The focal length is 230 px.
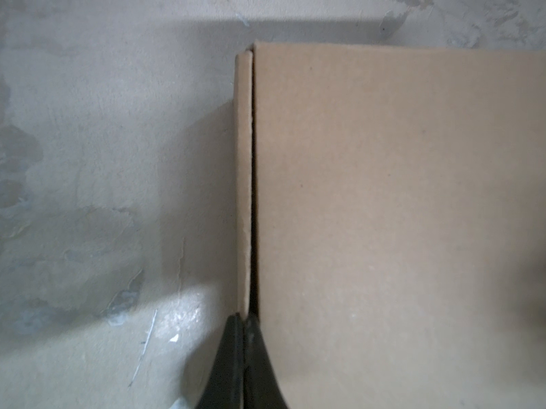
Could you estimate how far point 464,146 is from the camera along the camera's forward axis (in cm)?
11.2

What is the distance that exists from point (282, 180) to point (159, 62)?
0.289 ft

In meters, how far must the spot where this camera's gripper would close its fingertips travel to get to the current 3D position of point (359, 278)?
0.05

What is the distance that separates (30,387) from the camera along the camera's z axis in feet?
0.32

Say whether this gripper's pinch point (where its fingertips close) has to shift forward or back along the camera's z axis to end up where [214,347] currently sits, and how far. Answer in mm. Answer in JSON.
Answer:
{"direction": "forward", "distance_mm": 42}

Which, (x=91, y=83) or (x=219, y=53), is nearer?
(x=91, y=83)

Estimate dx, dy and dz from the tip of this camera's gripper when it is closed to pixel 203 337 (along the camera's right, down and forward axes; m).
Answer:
(-0.027, 0.025, 0.038)

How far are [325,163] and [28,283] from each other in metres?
0.14

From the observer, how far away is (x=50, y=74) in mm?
89

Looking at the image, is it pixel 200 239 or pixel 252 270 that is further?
pixel 200 239

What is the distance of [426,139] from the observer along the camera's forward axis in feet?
0.35

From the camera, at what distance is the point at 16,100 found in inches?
3.33

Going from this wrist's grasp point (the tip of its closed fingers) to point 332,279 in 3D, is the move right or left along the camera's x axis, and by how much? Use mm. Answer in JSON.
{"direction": "right", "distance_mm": 37}

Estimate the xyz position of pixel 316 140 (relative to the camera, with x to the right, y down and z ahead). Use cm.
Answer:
(1.6, -2.4, 9.4)

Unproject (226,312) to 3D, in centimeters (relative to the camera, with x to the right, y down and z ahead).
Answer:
(-2.9, 6.1, 13.8)

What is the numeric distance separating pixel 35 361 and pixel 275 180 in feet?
0.45

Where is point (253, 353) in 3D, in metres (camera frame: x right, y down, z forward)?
(-0.007, 0.043, 0.072)

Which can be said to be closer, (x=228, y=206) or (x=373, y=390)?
(x=373, y=390)

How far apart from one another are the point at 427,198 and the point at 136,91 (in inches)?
5.63

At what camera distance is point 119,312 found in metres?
0.11

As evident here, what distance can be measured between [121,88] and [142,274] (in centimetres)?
9.0

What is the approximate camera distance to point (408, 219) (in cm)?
10.6

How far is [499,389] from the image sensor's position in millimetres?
123

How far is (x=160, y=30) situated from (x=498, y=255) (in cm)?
18.8

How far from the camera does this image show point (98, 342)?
0.11m
